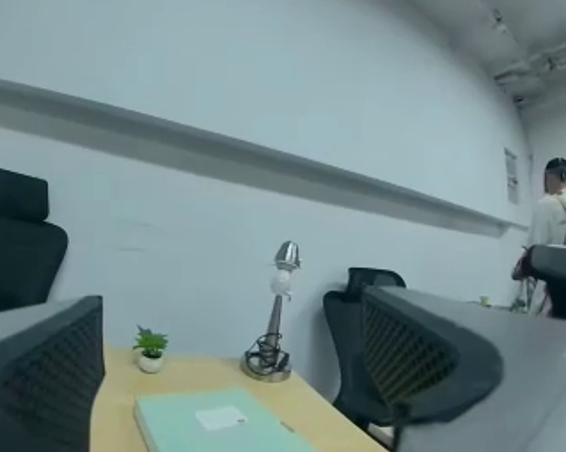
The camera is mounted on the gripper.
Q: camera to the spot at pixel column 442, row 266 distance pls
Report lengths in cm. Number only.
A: 196.5
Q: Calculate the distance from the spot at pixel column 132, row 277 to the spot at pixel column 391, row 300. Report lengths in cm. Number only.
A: 110.2
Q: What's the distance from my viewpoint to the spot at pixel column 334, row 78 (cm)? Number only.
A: 123.8
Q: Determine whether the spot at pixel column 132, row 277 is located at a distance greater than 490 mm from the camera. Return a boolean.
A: true
